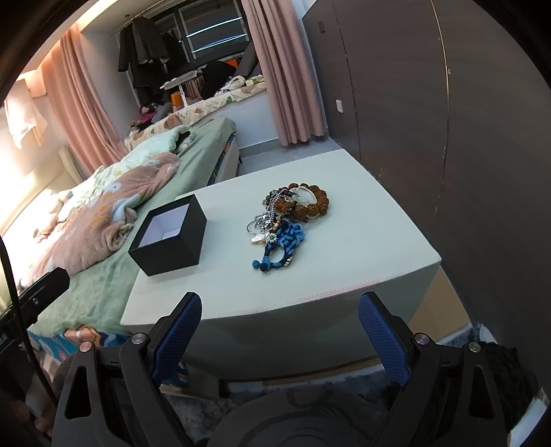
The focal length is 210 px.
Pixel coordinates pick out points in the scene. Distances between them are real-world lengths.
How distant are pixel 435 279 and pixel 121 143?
258.8 cm

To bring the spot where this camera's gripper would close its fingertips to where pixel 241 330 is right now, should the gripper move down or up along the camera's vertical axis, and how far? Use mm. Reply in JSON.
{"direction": "down", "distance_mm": 77}

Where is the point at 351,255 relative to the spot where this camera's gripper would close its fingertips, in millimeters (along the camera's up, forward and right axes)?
(14, 108, 84)

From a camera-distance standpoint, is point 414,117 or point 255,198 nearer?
point 255,198

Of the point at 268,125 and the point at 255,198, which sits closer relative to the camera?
the point at 255,198

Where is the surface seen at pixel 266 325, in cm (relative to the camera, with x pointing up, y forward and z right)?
(-10.4, 23.4, -1.4)

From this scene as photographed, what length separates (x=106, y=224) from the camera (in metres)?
0.419

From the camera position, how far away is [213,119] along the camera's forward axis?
62.50 inches

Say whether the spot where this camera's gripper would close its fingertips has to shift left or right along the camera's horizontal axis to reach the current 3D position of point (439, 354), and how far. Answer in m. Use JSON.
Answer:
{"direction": "right", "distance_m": 0.059}

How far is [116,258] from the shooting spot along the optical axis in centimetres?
37.4

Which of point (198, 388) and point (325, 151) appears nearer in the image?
point (198, 388)

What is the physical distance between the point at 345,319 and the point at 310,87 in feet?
5.712

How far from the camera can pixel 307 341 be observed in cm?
28.5

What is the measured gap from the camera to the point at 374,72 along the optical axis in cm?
65.1

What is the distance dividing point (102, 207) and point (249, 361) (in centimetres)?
55.7

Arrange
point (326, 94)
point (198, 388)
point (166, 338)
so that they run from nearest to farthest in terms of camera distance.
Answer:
point (166, 338) → point (198, 388) → point (326, 94)

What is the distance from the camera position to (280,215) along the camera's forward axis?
0.986 ft

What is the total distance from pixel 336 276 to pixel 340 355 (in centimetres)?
25.2

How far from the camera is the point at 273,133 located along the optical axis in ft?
5.808

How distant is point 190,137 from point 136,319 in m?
1.095

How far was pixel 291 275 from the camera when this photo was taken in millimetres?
240

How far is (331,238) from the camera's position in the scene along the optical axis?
268mm

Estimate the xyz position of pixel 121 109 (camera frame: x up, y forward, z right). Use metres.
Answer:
(1.437, 1.572, -1.773)

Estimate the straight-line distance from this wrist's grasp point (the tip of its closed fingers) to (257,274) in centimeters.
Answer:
12.9

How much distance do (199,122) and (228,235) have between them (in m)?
1.736

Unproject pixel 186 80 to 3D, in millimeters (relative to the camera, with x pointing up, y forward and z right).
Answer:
(1415, 1399, -833)

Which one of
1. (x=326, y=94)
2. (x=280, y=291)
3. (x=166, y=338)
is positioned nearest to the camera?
(x=166, y=338)
